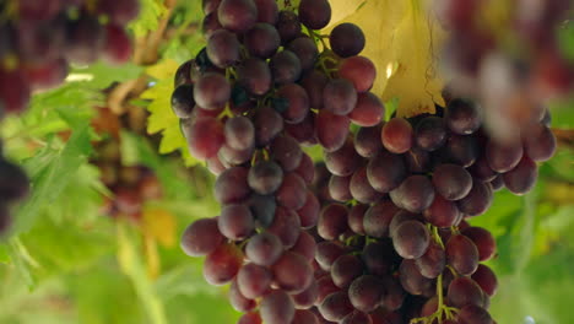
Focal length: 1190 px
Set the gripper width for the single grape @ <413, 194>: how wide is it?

1.8 centimetres.

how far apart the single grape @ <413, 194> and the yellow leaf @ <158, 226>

44.0 centimetres.

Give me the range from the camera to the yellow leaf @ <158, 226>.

99.7 centimetres.

